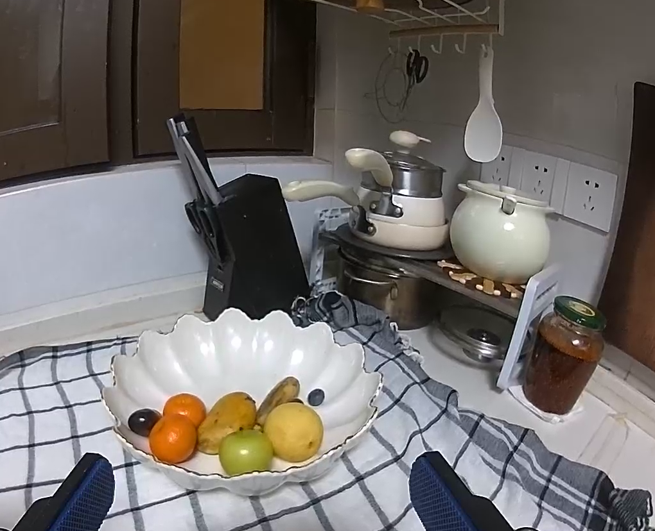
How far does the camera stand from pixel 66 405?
1.250ft

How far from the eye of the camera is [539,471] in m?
0.358

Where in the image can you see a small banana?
[280, 394]

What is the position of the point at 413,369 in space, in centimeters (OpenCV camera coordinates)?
(12.2, 13.8, 52.6)

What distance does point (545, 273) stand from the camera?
48.8 cm

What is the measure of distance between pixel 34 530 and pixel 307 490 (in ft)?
1.030

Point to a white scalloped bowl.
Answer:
(237, 345)

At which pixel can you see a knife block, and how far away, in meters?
(252, 244), 0.571 meters

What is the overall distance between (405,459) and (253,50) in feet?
2.400

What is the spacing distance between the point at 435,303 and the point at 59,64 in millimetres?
724

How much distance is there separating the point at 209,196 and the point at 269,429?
1.076ft

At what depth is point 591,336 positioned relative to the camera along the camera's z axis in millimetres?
432

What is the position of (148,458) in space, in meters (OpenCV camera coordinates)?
(-0.141, 0.152, 0.266)

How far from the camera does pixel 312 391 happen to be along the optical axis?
438 mm

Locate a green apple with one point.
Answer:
(245, 451)

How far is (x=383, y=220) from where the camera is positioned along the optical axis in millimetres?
625

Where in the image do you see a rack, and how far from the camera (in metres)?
(536, 318), 0.481 metres

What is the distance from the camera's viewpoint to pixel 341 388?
43.4cm

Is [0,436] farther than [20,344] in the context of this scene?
No

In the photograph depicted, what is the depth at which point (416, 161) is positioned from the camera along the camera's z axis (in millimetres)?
622

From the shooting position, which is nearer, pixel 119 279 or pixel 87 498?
pixel 87 498

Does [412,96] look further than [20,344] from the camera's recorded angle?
Yes

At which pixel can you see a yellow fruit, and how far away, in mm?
(294, 429), 329 mm
